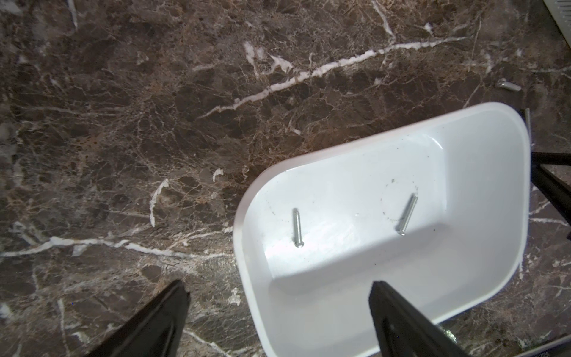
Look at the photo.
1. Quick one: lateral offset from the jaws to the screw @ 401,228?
right: 13.9 cm
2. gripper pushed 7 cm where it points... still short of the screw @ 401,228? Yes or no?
yes
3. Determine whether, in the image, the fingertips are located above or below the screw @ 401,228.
below
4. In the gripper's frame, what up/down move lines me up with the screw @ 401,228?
down: 6.3 cm
